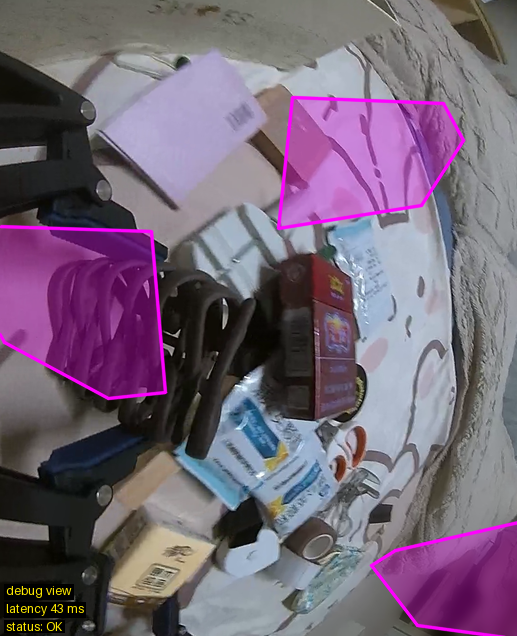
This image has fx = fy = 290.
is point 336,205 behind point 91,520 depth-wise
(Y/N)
Y

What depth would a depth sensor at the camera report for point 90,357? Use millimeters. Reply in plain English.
I'd estimate 100 millimeters.

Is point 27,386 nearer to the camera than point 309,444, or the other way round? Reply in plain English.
It looks like point 27,386 is nearer.

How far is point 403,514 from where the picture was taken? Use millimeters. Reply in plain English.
Its depth is about 361 millimeters.

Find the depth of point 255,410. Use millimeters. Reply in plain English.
157 millimeters or so.

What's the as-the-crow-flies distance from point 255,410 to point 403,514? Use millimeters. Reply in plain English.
417 millimeters

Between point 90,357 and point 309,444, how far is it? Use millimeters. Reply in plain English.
About 162 millimeters apart.

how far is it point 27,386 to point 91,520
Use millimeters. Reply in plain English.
They're about 83 millimeters apart.

